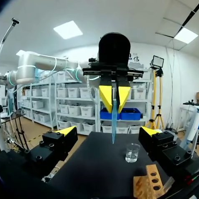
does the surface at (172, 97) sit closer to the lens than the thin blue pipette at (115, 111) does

no

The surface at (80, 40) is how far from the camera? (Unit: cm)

about 214 centimeters

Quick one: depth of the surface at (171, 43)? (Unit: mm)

about 1511 millimeters

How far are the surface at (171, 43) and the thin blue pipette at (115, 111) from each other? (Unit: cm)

about 297 centimeters

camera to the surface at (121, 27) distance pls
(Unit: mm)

about 1480 millimeters

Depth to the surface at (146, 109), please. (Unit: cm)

about 202 centimeters

